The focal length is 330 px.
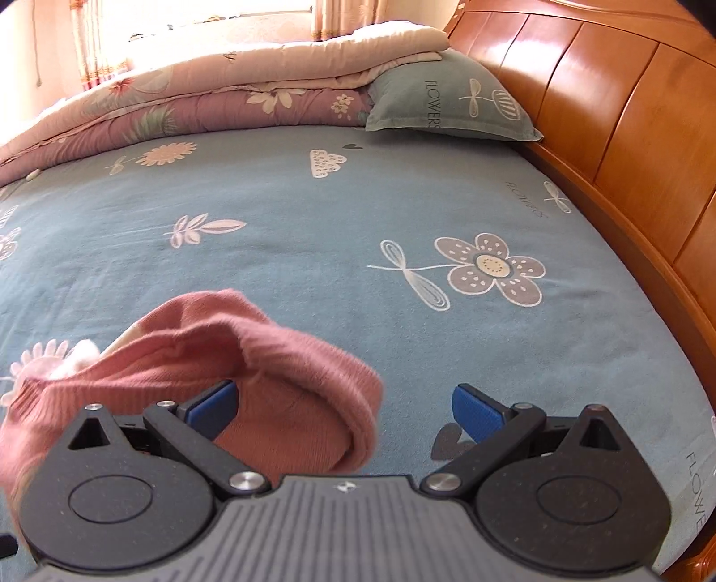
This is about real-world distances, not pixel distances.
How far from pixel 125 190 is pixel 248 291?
427 millimetres

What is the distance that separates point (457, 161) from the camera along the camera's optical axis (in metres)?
0.65

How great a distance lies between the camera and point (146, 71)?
24.29 inches

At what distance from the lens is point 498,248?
0.44m

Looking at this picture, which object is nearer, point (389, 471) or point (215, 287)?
point (389, 471)

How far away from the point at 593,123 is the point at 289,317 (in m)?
0.72

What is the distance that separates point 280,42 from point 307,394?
242.7cm

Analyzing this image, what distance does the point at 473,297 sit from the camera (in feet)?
1.22

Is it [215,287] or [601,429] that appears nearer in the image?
[601,429]

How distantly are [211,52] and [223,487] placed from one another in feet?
3.27

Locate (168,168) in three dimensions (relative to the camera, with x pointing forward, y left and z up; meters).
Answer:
(0.590, 0.378, 0.294)

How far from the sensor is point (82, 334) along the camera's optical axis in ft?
1.00

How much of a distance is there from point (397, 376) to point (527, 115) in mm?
787

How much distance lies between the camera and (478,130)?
2.212ft

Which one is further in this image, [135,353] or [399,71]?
[399,71]

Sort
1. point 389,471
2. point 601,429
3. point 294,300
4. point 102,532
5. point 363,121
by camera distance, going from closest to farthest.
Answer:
point 102,532 → point 601,429 → point 389,471 → point 294,300 → point 363,121

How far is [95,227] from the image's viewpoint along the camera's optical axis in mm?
444

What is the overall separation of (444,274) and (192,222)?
0.36m

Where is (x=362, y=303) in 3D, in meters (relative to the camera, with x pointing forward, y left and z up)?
(0.357, -0.017, 0.004)

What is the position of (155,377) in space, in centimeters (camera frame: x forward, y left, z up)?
(14.5, 9.6, -3.5)

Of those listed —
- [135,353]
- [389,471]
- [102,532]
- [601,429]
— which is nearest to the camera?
[102,532]

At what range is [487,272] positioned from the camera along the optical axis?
40.7 centimetres

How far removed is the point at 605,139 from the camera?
45.8 centimetres
